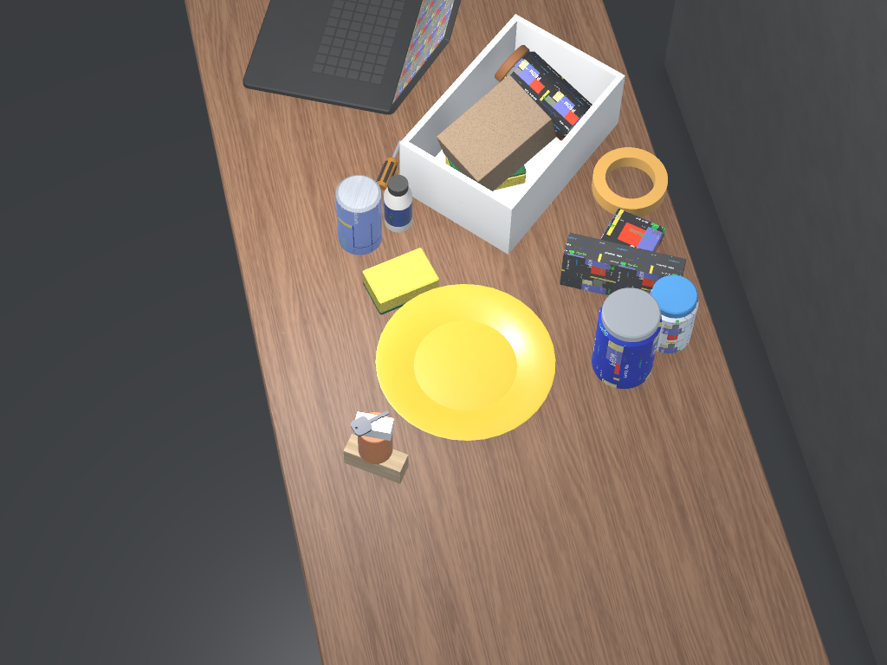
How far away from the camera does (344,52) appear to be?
123.56 inches

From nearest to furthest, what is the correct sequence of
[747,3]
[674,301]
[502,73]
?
[674,301]
[502,73]
[747,3]

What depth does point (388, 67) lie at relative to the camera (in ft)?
10.256

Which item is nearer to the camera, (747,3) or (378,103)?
(378,103)

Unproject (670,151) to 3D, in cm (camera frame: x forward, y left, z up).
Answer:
(395.0, -45.0, 36.0)

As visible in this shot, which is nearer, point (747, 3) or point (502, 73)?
point (502, 73)

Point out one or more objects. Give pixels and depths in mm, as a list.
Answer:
- box [497, 134]: 2924 mm
- plate [465, 362]: 2868 mm

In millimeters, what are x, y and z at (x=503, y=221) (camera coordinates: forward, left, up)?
(2902, -88, 162)

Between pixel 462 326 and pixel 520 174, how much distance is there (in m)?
0.268

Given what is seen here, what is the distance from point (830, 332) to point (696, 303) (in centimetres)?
58.7

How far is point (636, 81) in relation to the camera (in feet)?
13.240

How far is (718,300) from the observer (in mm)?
3775

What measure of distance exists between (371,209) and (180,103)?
1238mm

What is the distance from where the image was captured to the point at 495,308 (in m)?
2.906

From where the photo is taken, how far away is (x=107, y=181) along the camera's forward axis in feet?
12.775

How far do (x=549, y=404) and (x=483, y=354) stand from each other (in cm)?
12.3

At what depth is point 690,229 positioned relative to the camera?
12.654 feet

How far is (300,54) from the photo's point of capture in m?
3.136
